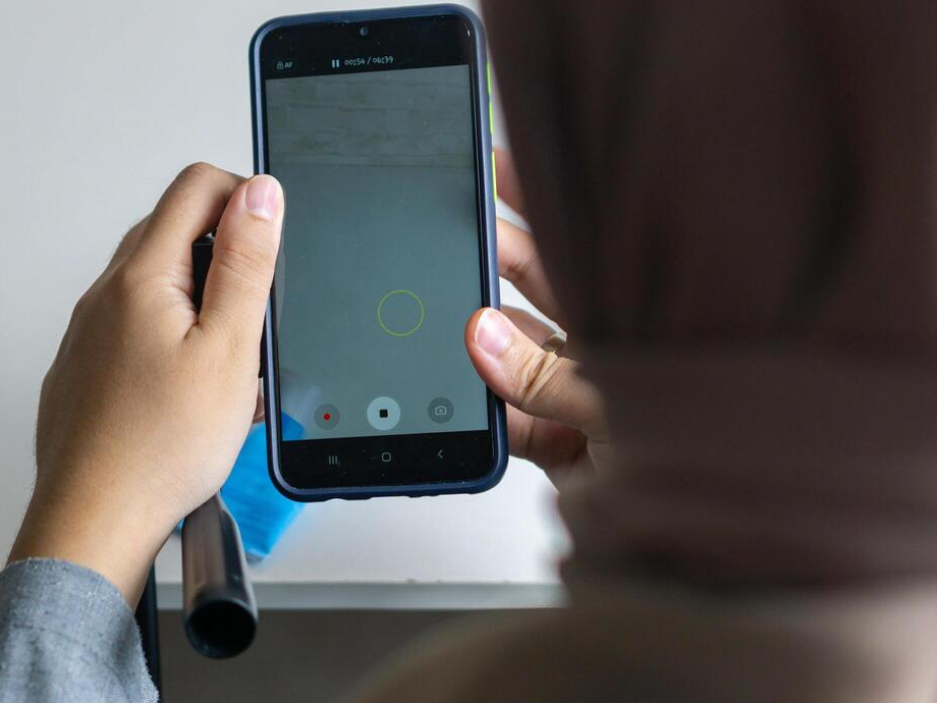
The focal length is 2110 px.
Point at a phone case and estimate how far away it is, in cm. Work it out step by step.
Pixel: (488, 252)
Endpoints: (384, 9), (393, 494)
Apparent span = √((393 - 384)² + (494 - 9)²) = 485 px
True span ≈ 15.8 cm
Distance from the camera = focal length × true span / apparent span = 2110 × 15.8 / 485 = 68.7 cm
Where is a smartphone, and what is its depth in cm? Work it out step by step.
Pixel: (380, 252)
Endpoints: (371, 14), (384, 494)
Apparent span = √((384 - 371)² + (494 - 14)²) = 480 px
True span ≈ 15.8 cm
Distance from the camera = focal length × true span / apparent span = 2110 × 15.8 / 480 = 69.5 cm
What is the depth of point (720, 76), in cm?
38.0
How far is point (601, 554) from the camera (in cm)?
40.4
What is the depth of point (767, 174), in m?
0.380
